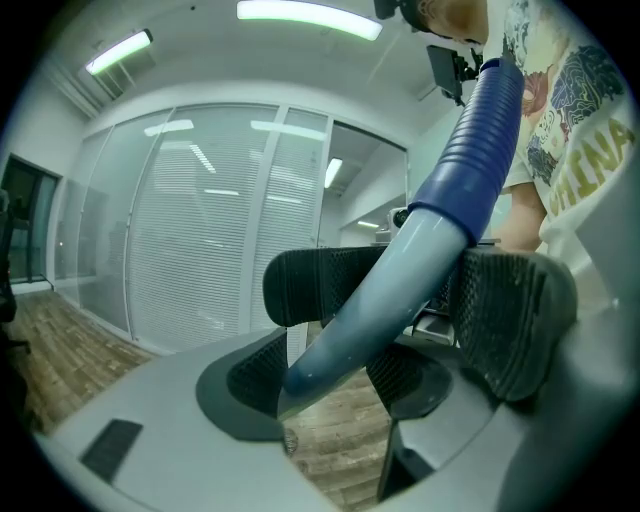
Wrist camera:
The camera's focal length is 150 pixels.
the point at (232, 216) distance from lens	100.9 centimeters
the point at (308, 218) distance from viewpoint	114.6 centimeters
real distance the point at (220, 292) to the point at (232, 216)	57.7 centimeters
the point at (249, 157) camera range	102.7 centimeters
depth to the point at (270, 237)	107.8 centimeters
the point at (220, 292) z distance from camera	98.3 centimeters
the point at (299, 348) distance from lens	110.8 centimeters
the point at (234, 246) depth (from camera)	101.4 centimeters
